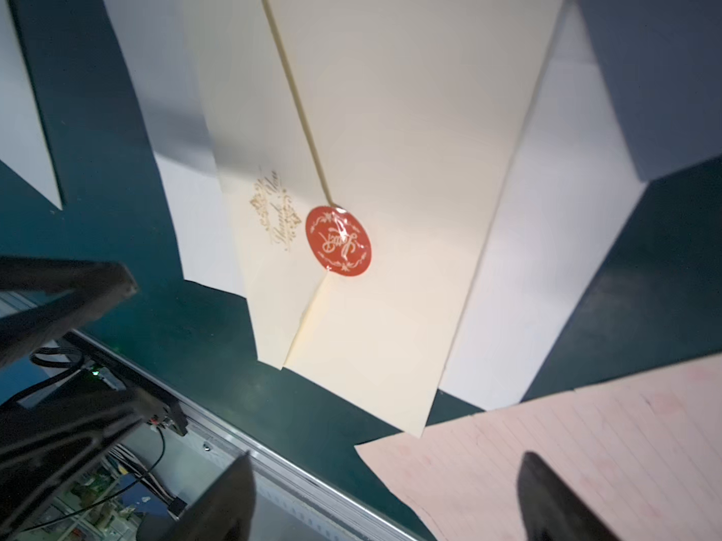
**To avoid a collision with the paper at (573, 189), should the gripper sidestep left or right?**
Left.

**Is it true that advancing the gripper 5.7 cm would make its fingertips undershoot the paper at (573, 189)? Return a boolean.**
False

